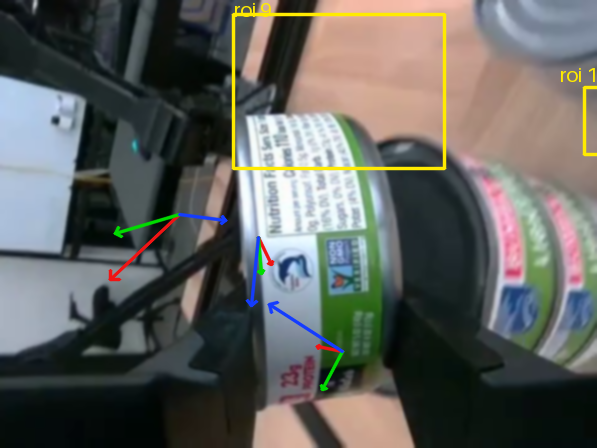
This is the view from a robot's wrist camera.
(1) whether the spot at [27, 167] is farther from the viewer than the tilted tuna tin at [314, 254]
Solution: Yes.
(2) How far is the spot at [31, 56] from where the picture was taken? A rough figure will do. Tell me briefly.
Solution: 49 cm, roughly.
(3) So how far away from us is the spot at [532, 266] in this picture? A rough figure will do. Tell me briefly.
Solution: Somewhere near 11 cm.
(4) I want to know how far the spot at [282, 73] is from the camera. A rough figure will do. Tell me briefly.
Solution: Roughly 54 cm.
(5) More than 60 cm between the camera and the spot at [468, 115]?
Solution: No.
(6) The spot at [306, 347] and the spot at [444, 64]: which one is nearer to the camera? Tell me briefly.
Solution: The spot at [306, 347] sits closer.
